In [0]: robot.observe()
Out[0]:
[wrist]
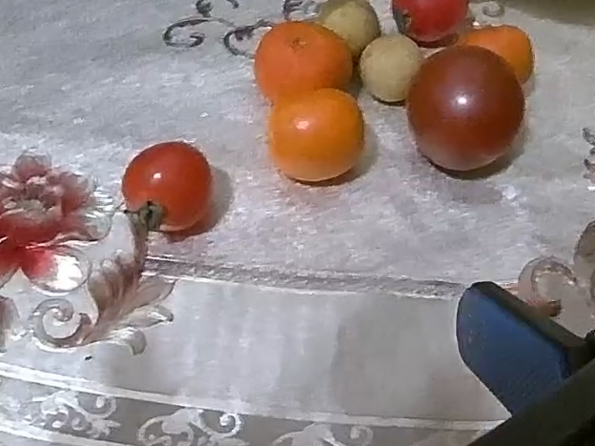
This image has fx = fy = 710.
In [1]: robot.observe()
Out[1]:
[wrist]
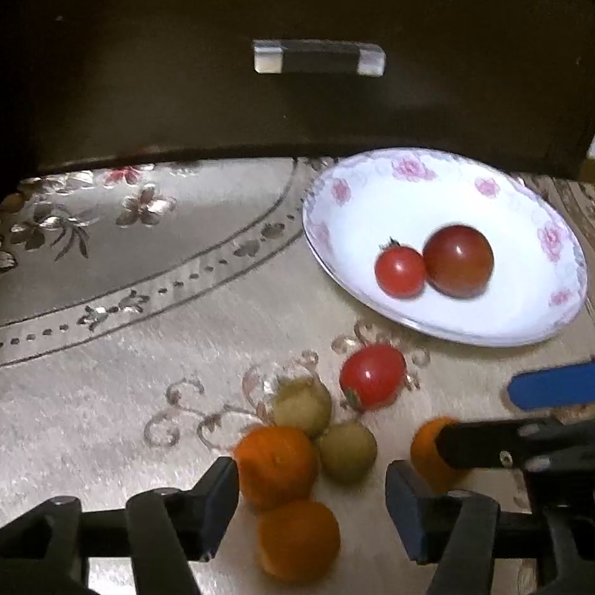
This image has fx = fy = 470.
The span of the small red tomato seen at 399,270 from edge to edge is 3 cm.
